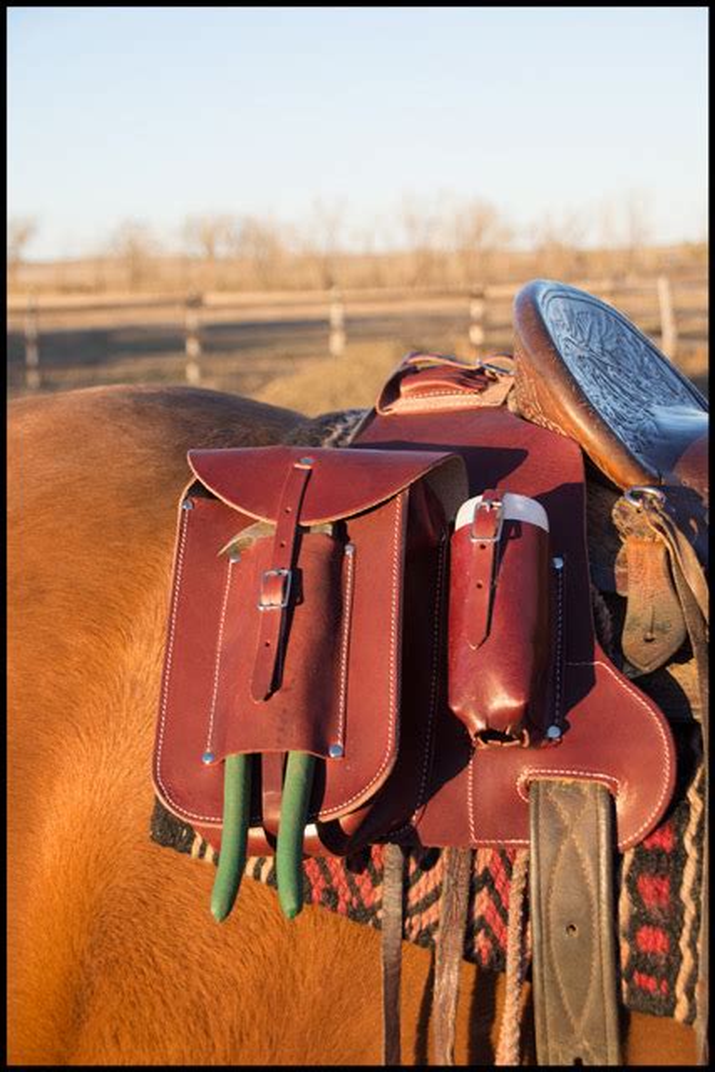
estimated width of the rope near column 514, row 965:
1.2 cm
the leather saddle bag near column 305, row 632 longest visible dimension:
26.9 cm
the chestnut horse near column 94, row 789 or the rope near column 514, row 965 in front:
the rope
